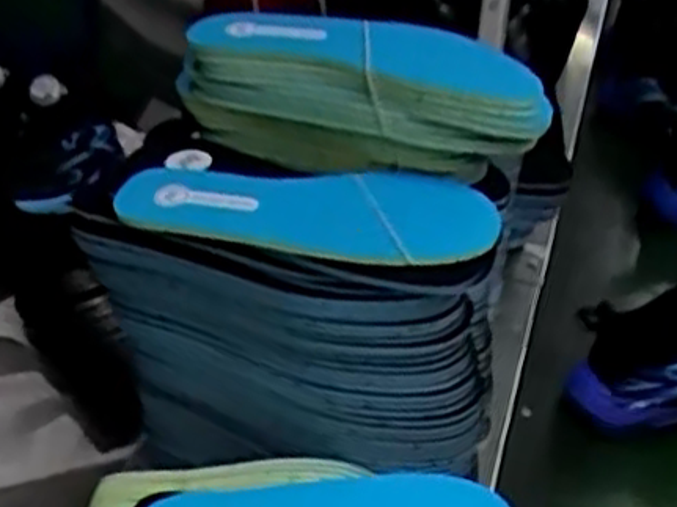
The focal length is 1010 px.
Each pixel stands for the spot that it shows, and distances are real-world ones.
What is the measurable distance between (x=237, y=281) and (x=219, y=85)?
0.121 meters

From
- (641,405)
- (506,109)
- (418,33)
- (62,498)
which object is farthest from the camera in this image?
(62,498)

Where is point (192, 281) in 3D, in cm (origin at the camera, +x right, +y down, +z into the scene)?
(-8.3, 1.6, 57.0)

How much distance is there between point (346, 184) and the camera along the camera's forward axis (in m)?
0.559

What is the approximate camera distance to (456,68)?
56.1cm

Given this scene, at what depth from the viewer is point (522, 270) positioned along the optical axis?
2.890ft

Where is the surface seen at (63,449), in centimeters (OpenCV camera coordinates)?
(-25.0, 17.9, 91.5)

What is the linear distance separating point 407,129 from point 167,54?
1.315m

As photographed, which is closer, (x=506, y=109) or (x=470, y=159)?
(x=506, y=109)

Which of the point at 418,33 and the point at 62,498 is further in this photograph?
the point at 62,498

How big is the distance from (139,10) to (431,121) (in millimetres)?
1386

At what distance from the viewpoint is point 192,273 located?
56.5 centimetres

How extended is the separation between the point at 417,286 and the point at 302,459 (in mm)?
134

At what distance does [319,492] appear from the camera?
48.1 cm

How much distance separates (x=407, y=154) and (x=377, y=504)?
202 mm

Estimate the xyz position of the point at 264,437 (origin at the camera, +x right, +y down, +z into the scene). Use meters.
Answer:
(-0.045, 0.113, 0.617)

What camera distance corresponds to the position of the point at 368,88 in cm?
53.9

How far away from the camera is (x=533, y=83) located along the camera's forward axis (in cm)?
54.7

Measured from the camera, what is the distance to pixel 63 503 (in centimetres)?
81.3

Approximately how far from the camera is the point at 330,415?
58.3 cm

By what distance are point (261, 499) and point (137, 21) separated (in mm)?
1481

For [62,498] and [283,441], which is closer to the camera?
[283,441]

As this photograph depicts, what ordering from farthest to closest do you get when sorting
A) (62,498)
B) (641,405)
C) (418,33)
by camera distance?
(62,498) → (641,405) → (418,33)
